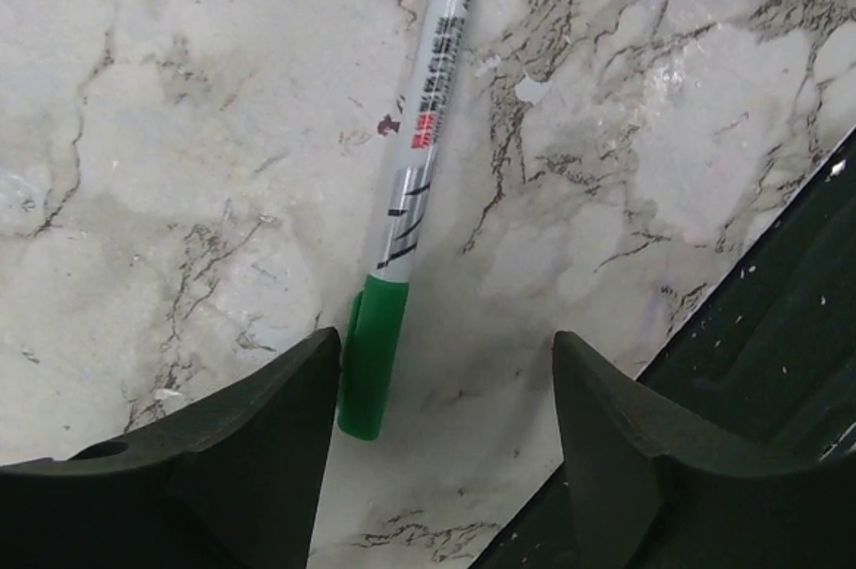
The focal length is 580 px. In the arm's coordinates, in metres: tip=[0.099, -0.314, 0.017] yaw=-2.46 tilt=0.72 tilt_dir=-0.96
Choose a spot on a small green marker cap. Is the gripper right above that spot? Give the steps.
Small green marker cap: at (376, 316)
Going straight down, the gripper lands at: (445, 337)
Offset right in the image ≈ -0.017 m
Offset up in the image ≈ 0.007 m
Image right, in the arm's axes = (cos(yaw), sin(yaw)) = (cos(-2.46), sin(-2.46)) = (-0.777, -0.630)
Image up, in the arm's axes = (-sin(yaw), cos(yaw)) = (0.630, -0.777)
Move = offset right * image right + offset up * image up = -0.017 * (-0.777, -0.630) + 0.007 * (0.630, -0.777) = (0.018, 0.005) m
Goal = tip + move = (0.099, -0.314) + (0.018, 0.005) = (0.117, -0.309) m
Distance to move = sqrt(0.018^2 + 0.005^2) = 0.019 m
Lined up (within 0.02 m)? 0.019 < 0.02, so yes
